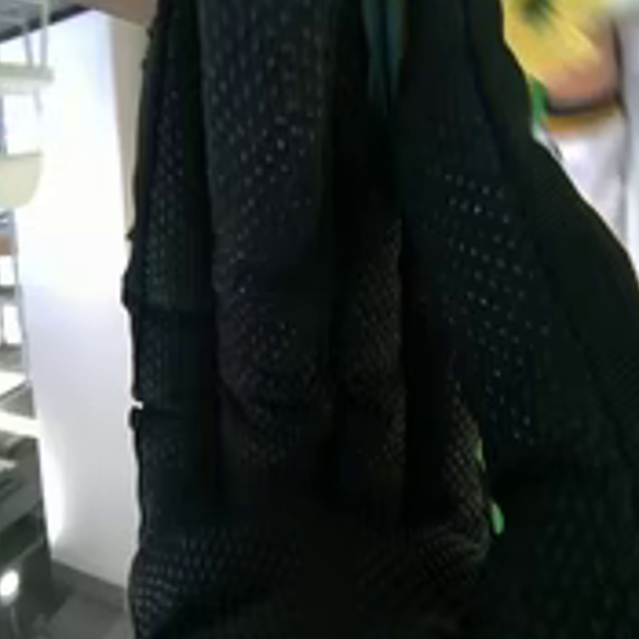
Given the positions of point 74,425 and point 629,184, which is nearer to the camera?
point 629,184

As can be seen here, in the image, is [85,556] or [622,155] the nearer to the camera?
[622,155]

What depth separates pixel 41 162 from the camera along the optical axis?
2.39 m

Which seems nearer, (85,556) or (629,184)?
(629,184)

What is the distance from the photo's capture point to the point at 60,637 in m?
2.89

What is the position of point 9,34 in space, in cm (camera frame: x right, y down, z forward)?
(-191.4, -98.8, 240.9)

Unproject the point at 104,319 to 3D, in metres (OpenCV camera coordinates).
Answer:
(-1.373, 0.000, 2.569)

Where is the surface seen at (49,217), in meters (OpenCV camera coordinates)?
(-1.760, -0.374, 2.589)

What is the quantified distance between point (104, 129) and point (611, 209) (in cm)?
255.3

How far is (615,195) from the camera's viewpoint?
2.082 ft

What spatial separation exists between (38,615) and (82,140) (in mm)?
1958

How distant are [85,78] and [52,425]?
136.8 centimetres

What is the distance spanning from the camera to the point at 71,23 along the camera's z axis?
2.38m

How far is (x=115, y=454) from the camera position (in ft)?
8.79

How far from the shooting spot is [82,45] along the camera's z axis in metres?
2.38

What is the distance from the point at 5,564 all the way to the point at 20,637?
1.005 feet

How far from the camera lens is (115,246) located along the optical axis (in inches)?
97.81

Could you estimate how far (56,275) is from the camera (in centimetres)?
262.9

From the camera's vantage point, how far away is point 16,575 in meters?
2.88

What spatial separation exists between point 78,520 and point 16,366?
781mm

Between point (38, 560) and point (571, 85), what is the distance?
3.66 m
